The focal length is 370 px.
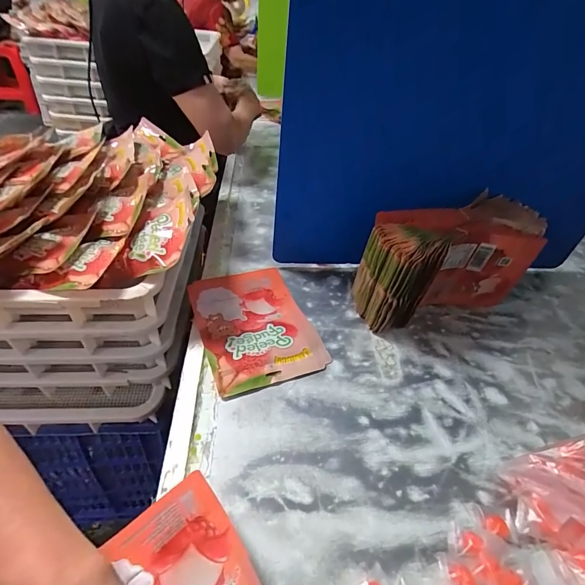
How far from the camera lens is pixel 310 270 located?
706mm

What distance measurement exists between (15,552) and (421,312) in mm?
589

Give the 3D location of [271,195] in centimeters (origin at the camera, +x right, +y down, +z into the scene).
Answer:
(-5.5, -24.7, 94.0)

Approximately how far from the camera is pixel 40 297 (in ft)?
1.538

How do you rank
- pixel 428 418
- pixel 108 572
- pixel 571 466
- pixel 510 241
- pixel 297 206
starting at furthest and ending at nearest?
pixel 297 206, pixel 510 241, pixel 428 418, pixel 571 466, pixel 108 572

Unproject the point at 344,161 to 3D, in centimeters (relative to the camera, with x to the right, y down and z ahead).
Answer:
(8.4, -21.3, 60.1)

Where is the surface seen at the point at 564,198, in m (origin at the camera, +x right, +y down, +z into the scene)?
(0.470, -0.163, 0.635)

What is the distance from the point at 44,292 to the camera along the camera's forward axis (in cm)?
47.2

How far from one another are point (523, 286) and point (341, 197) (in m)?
0.410

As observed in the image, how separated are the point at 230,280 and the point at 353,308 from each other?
0.716 ft

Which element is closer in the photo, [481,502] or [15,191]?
[481,502]

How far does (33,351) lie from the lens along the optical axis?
0.557m

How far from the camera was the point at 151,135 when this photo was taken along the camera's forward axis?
80.2 cm

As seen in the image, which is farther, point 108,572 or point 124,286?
point 124,286

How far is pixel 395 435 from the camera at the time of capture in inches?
18.14

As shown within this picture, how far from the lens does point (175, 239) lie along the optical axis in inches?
20.34

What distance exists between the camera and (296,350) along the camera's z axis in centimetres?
53.9

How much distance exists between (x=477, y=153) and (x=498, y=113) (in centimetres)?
5.8

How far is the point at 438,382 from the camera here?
527mm

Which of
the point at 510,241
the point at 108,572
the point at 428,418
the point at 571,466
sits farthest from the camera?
the point at 510,241

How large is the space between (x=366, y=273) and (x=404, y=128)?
0.219 m

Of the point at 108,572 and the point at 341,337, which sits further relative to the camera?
the point at 341,337

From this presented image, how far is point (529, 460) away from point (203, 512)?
13.56 inches
